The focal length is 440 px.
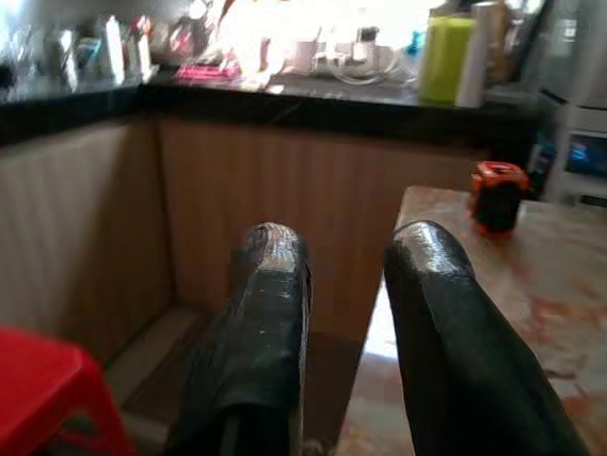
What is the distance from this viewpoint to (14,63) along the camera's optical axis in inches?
44.90

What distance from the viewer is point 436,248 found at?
0.290 ft

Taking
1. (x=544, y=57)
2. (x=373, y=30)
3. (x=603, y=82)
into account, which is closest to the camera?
(x=603, y=82)

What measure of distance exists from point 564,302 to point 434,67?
0.794 meters

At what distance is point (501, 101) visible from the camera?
1.043m

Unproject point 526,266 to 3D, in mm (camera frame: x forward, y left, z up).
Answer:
(539, -285, -49)

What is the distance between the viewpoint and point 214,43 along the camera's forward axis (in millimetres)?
1514

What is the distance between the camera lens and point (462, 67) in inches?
40.97

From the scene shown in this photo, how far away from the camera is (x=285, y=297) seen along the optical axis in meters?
0.073

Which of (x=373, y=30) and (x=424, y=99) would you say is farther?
(x=373, y=30)

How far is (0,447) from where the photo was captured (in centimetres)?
61.6

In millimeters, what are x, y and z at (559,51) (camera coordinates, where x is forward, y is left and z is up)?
(968, -591, 406)

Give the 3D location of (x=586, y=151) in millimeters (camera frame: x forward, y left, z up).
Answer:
(855, -578, 157)

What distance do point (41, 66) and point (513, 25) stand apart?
125.8 centimetres

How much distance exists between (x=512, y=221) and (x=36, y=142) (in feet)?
3.094

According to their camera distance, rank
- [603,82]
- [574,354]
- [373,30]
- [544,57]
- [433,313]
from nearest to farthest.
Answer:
[433,313] < [574,354] < [603,82] < [544,57] < [373,30]

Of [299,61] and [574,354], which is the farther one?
[299,61]

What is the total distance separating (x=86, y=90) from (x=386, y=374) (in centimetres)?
99.7

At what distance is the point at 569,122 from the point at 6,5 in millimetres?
1351

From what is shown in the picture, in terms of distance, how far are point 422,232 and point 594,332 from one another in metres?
0.435

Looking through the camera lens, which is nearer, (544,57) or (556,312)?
(556,312)

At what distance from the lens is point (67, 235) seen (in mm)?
1050

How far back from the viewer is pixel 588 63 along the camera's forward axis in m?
0.833
